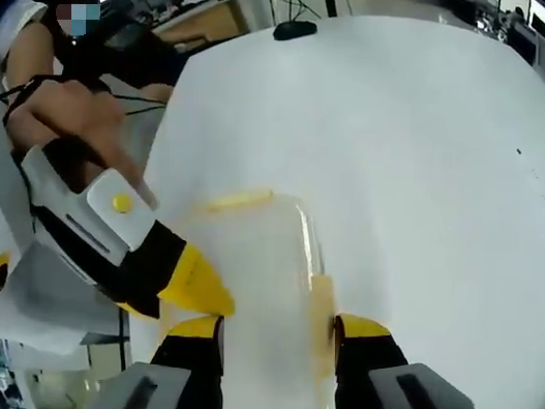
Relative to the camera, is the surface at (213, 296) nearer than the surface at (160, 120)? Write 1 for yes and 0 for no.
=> 1
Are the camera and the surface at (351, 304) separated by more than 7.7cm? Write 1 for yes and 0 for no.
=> 1
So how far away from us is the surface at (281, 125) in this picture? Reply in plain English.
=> I'd estimate 27.2cm.
